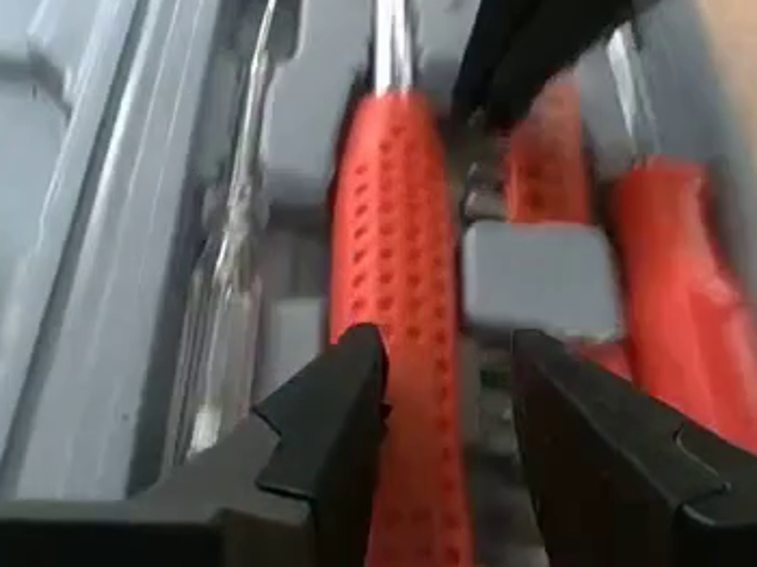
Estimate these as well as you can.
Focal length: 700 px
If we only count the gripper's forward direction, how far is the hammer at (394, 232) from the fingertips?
It's 2.4 centimetres.
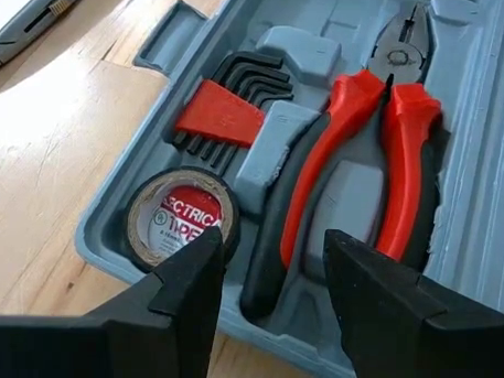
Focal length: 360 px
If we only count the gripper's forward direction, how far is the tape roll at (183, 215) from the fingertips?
It's 2.7 centimetres.
